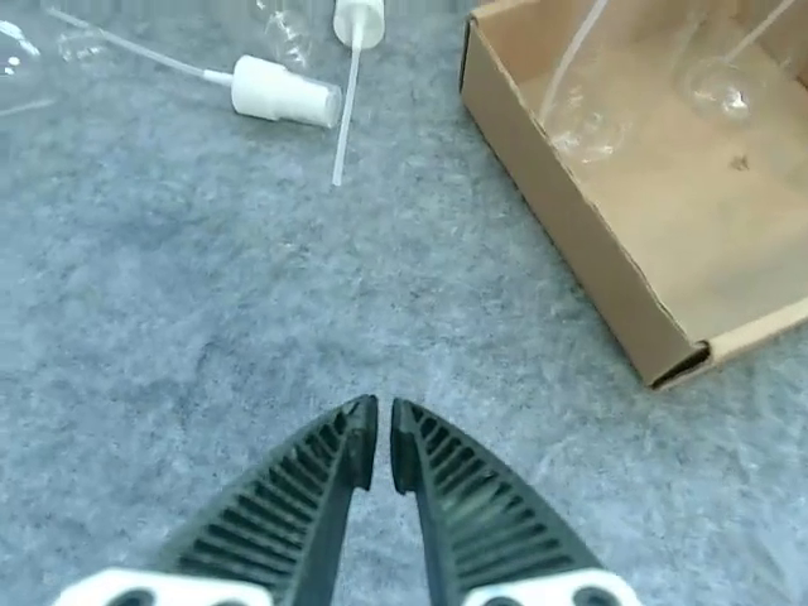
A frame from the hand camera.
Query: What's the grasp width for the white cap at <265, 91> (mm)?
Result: 19 mm
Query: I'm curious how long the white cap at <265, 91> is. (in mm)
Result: 44 mm
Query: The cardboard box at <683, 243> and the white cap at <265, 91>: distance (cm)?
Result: 17.8 cm
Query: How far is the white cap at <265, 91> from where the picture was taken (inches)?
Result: 9.2 in
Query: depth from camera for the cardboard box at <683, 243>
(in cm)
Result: 22.4 cm
